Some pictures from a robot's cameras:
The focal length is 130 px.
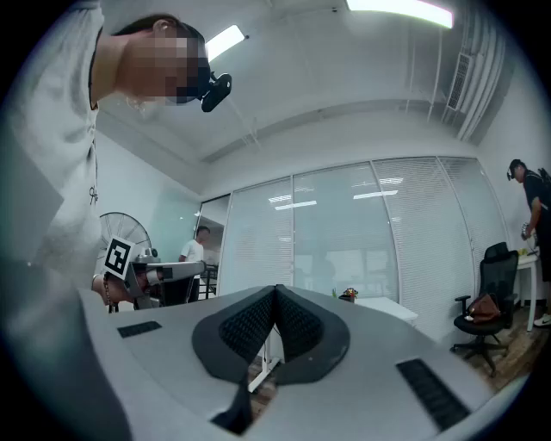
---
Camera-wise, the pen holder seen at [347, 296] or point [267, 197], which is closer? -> The pen holder seen at [347, 296]
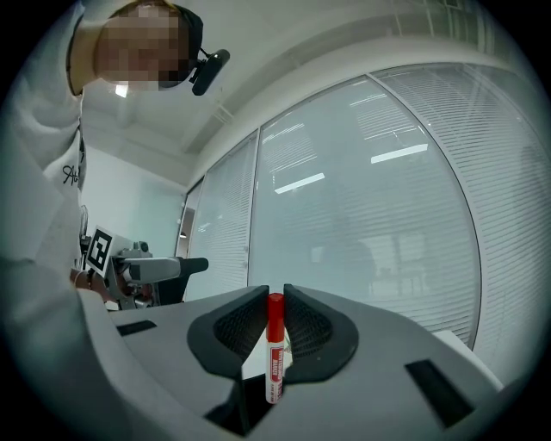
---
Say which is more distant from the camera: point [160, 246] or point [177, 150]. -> Point [177, 150]
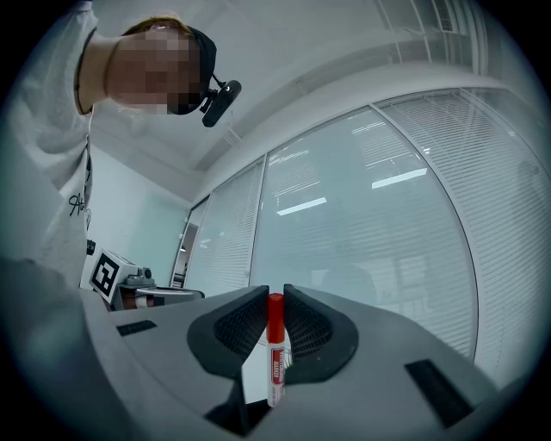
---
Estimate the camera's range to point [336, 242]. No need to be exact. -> 0.6 meters
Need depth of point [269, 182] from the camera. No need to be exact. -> 1.0 meters
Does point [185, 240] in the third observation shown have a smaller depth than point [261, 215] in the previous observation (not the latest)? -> No
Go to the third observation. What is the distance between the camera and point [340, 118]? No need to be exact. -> 0.9 meters
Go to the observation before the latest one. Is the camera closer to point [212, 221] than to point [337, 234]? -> No
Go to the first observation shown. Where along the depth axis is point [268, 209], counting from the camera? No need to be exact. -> 1.8 meters
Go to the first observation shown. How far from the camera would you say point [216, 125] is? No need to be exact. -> 2.0 meters
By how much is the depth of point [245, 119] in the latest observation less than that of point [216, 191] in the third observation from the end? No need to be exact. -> 0.5 meters
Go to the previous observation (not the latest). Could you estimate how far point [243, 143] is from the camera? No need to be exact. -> 1.3 meters
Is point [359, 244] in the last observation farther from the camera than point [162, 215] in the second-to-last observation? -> No
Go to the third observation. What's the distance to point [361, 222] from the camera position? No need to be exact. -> 0.5 meters
